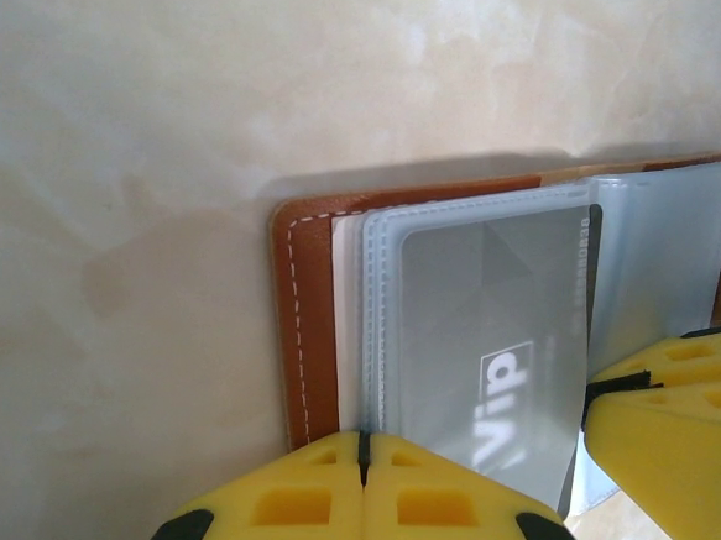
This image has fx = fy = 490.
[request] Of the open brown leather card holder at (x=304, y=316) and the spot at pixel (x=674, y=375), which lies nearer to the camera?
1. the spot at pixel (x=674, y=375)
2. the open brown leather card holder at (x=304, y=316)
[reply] 2.
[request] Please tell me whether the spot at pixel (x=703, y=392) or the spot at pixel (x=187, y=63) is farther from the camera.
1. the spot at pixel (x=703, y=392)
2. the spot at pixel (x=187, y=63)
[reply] 1.
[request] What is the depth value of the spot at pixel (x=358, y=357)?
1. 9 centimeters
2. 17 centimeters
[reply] 1.
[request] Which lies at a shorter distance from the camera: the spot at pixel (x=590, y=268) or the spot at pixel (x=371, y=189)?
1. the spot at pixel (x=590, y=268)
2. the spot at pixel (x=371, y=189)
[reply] 2.
